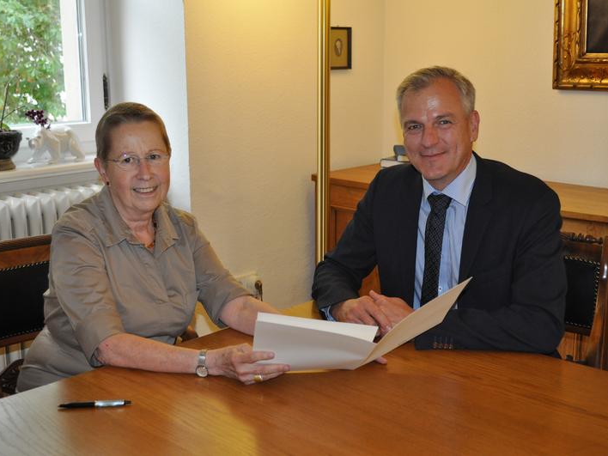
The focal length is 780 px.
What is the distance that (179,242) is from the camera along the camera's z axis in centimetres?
209

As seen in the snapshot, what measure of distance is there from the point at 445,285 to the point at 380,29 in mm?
2230

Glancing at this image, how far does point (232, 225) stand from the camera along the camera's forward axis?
11.3 feet

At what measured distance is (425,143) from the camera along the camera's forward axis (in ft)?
6.85

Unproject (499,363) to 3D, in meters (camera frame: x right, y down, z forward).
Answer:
(0.43, 0.30, 1.70)

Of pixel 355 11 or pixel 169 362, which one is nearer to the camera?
pixel 169 362

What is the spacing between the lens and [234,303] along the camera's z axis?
206 cm

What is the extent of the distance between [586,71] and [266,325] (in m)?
2.33

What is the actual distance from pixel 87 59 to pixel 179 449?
241 centimetres

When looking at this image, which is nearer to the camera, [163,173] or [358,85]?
[163,173]

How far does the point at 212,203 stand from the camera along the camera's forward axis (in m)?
3.33

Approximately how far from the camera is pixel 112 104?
136 inches

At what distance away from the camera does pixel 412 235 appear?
215 cm

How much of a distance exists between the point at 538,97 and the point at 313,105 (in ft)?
3.38

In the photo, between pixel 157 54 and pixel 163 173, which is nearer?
pixel 163 173

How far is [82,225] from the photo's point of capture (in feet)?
6.32

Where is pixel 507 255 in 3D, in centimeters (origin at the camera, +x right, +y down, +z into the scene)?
(52, 7, 200)

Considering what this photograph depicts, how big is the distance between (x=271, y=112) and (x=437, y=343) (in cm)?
195

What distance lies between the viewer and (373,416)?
1440mm

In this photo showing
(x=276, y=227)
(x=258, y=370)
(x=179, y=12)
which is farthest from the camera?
(x=276, y=227)

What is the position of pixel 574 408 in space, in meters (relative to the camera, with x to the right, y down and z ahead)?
(0.51, 0.34, 1.47)

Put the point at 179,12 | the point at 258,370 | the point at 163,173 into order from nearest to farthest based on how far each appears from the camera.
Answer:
the point at 258,370 < the point at 163,173 < the point at 179,12

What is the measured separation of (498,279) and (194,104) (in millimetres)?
1640
